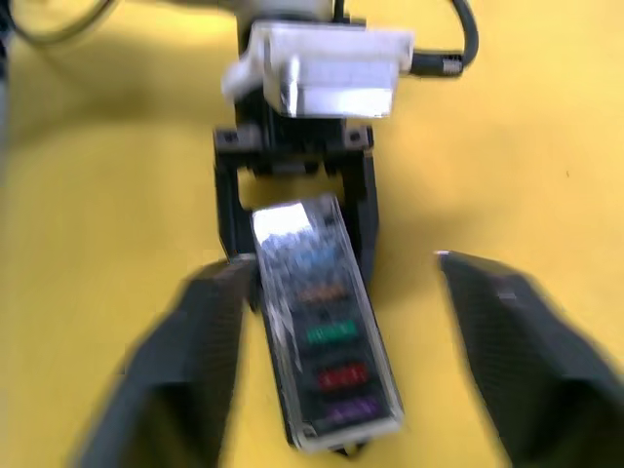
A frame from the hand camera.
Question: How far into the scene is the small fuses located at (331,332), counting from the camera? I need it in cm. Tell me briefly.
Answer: In camera coordinates, the small fuses located at (331,332) has a depth of 14.2 cm.

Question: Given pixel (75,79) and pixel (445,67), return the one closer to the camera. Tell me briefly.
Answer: Comparing pixel (75,79) and pixel (445,67), the smaller distance from the camera belongs to pixel (445,67).

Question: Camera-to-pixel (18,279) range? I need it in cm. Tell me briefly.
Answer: Along the camera's viewing axis, pixel (18,279) is 20.4 cm out.

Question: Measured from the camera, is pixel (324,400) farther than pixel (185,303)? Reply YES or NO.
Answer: YES.

